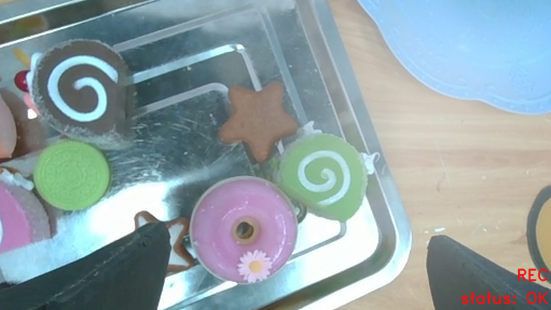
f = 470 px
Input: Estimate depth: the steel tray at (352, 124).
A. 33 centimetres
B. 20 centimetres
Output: A.
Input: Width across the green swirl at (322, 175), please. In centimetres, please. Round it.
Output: 6 centimetres
